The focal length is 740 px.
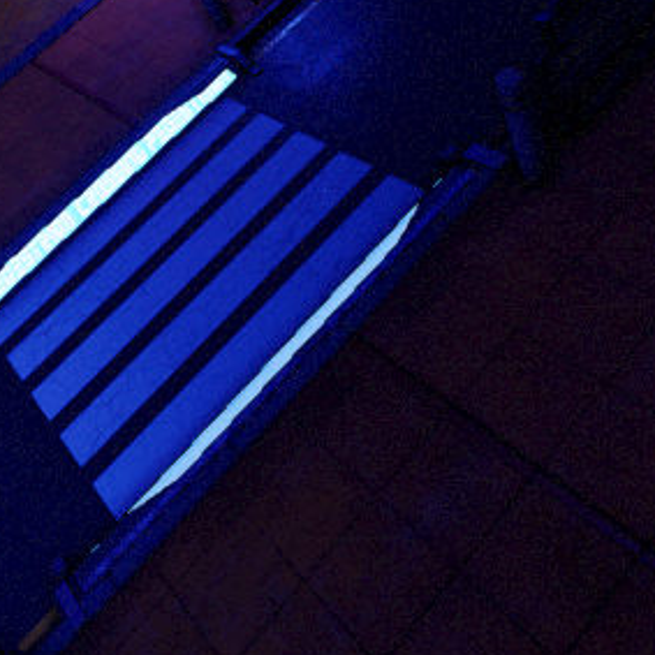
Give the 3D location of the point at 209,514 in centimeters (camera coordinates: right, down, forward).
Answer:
(-87, 130, 553)

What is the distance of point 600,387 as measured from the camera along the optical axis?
16.2 ft

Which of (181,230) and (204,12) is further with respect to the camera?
(204,12)

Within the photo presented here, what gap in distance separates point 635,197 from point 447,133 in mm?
1956

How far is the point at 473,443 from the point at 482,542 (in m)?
0.63

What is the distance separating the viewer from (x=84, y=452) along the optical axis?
21.4ft

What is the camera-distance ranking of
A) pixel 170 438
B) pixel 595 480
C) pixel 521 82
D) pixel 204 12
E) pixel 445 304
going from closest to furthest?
pixel 595 480 < pixel 521 82 < pixel 445 304 < pixel 170 438 < pixel 204 12

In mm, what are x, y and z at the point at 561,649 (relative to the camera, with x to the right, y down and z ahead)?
(1228, 1670, 4331)

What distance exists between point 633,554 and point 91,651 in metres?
3.55

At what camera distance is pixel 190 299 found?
7007mm

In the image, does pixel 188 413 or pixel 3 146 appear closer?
pixel 188 413

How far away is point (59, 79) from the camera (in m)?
10.0

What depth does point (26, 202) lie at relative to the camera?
8624 mm

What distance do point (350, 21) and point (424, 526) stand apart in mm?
6011

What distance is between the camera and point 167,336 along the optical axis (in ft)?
22.5

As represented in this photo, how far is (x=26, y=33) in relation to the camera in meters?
11.3

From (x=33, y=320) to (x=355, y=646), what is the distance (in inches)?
191

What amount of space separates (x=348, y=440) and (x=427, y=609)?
47.7 inches

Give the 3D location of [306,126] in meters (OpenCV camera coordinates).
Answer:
(-0.24, -2.19, 7.72)

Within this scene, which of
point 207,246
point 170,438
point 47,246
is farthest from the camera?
point 47,246

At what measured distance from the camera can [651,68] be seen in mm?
6129

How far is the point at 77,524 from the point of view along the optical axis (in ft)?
20.2

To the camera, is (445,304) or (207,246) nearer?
(445,304)
